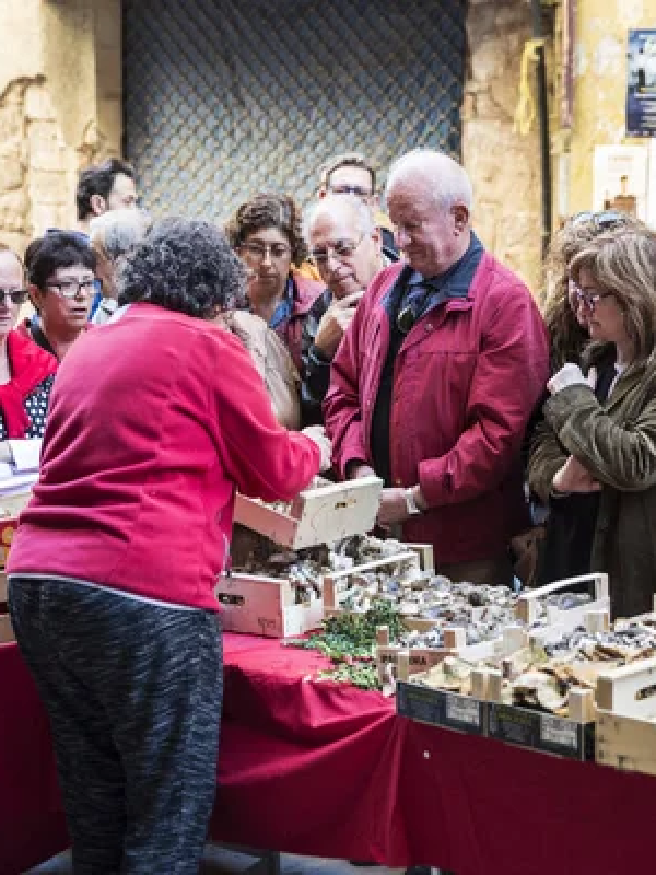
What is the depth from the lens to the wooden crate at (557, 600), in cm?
405.5
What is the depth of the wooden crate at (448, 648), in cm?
381.4
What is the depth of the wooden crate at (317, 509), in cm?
440.2
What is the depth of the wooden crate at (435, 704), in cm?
355.1
